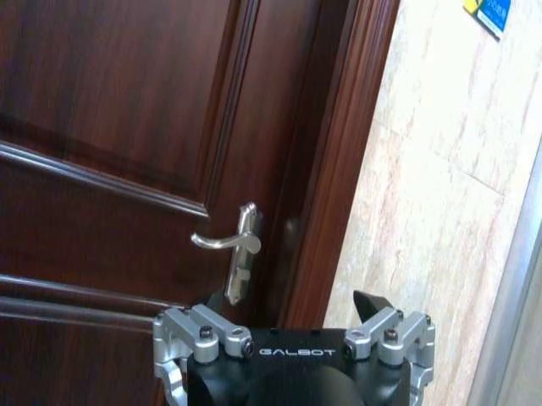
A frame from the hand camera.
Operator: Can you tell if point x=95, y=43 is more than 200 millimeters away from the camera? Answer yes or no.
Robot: yes
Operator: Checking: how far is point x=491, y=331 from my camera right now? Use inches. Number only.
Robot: 24.9
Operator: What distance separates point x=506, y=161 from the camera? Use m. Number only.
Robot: 0.593
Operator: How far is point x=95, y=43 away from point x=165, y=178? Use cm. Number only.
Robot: 16.6
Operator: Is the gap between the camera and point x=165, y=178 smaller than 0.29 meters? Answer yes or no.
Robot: no
